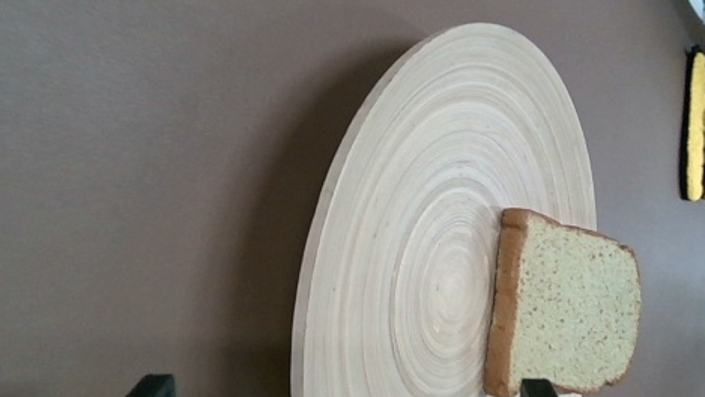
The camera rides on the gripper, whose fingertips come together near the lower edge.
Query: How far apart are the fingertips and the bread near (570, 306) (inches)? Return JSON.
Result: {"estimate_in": 10.3}
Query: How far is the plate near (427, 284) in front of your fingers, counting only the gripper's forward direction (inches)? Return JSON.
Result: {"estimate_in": 6.0}
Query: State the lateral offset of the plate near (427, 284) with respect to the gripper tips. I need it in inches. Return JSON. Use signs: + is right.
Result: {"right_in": 1.3}
